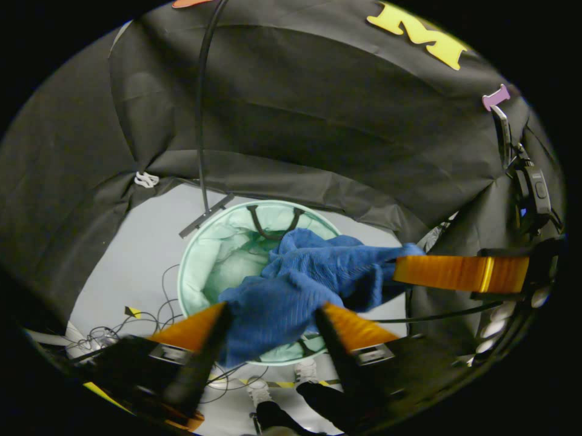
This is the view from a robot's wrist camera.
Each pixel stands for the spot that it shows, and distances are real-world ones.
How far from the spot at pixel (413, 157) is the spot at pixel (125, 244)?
Roughly 124.5 centimetres.
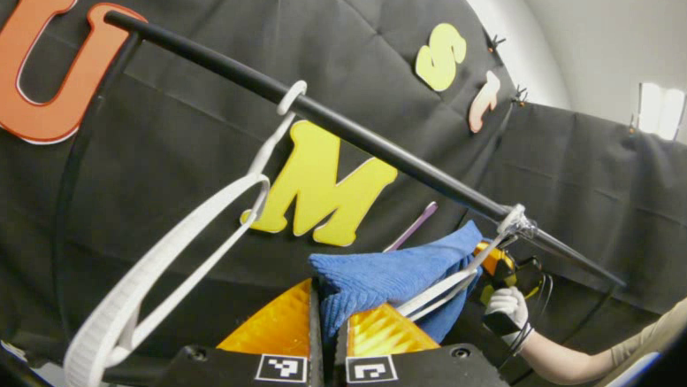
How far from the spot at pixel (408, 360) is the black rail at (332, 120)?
Roughly 17.1 centimetres.
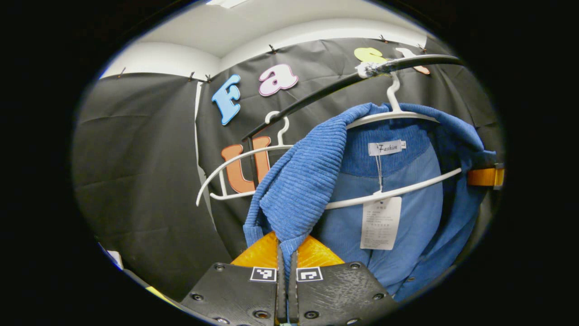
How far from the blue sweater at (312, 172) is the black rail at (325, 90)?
Roughly 15.3 centimetres.
